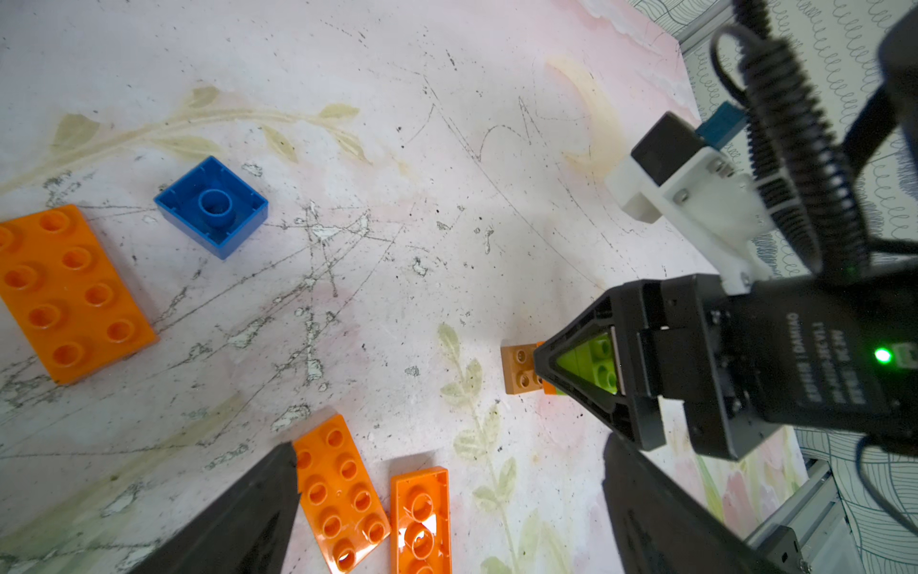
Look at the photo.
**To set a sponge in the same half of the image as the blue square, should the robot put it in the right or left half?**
Left.

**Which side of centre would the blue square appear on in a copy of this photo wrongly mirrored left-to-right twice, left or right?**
Left.

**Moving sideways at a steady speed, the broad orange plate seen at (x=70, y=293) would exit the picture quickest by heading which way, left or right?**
Left.

